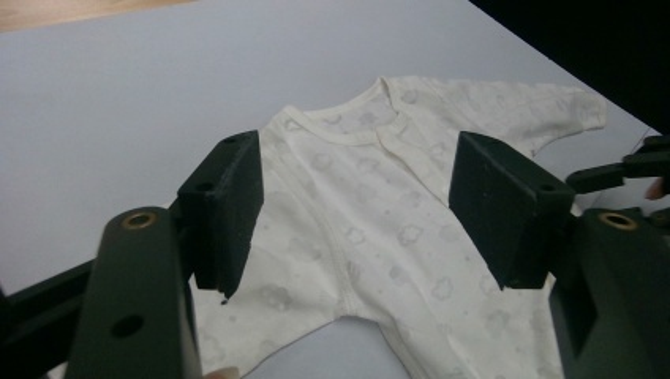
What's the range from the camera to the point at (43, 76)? 9.6 in
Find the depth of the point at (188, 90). 10.6 in
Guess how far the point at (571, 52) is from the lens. 21.7 in
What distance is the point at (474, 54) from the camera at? 16.4 in
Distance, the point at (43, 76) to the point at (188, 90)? 3.8 in
